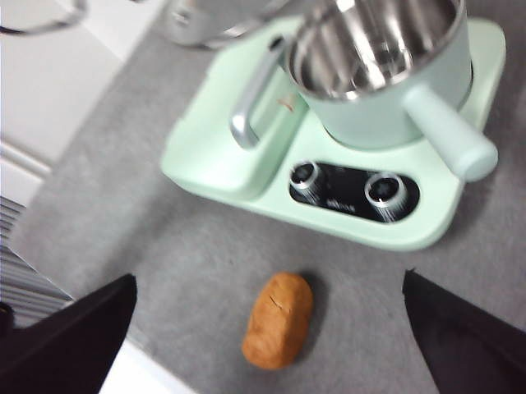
The small knob located at column 386, row 192 is approximately 41 millimeters in width.
The orange-brown rough-skinned potato is approximately 57 millimeters in width.
The true length of the orange-brown rough-skinned potato, not its pixel size, is 91 millimeters.
The range from the camera to the orange-brown rough-skinned potato is 345 millimeters.
